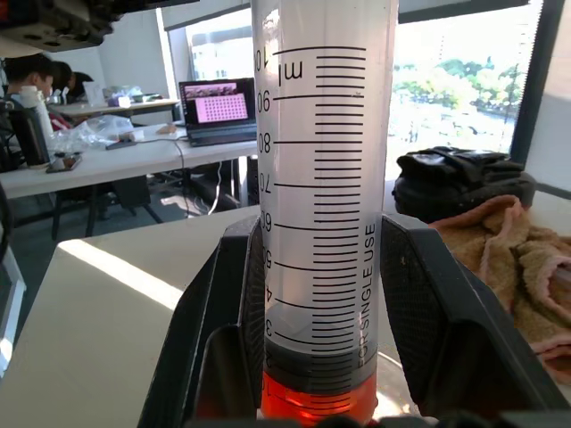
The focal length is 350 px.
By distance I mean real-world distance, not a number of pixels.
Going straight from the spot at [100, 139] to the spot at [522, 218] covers 1317 mm.
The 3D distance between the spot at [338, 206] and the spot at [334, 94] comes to 24 mm.
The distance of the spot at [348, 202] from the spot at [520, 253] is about 379 mm.
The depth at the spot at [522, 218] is 427 mm.
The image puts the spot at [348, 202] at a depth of 79 mm.
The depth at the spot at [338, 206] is 79 mm.
